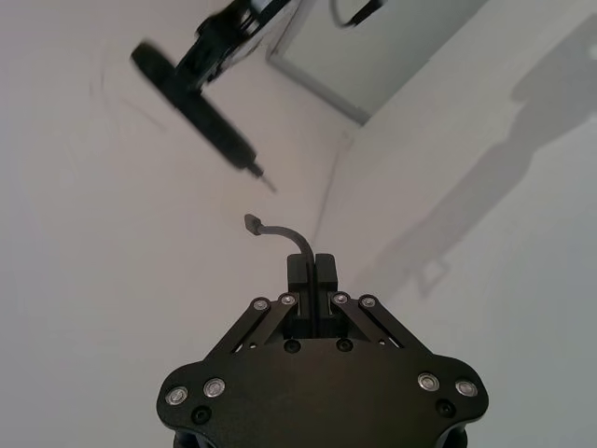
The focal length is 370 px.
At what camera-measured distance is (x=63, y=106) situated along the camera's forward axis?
1.981ft

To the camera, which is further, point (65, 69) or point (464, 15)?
point (464, 15)

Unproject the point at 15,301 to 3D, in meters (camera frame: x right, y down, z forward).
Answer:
(-0.362, 0.098, 0.466)

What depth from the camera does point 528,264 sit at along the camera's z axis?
34.1 centimetres

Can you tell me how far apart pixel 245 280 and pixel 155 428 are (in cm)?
26.8

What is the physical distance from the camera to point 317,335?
0.500ft

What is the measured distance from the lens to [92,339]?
1.612 feet

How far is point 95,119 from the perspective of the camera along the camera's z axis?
0.629 metres

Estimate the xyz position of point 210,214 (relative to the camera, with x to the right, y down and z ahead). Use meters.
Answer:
(-0.163, -0.021, 0.688)

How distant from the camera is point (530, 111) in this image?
0.460m

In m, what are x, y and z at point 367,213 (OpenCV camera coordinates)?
(0.131, -0.023, 0.695)

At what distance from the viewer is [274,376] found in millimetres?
109

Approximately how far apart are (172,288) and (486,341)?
0.448m

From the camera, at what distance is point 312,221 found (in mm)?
838

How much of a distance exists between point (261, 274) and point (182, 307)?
0.542 feet

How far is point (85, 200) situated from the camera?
56.7 centimetres

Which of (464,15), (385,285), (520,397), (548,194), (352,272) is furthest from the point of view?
(464,15)

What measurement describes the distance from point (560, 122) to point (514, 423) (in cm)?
32.2

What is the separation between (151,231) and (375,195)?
1.346 ft

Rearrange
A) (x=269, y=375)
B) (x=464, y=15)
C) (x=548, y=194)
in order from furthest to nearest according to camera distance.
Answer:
(x=464, y=15) → (x=548, y=194) → (x=269, y=375)

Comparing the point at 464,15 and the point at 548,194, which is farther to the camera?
the point at 464,15

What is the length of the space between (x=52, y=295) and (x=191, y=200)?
0.887ft

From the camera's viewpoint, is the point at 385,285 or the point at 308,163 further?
the point at 308,163
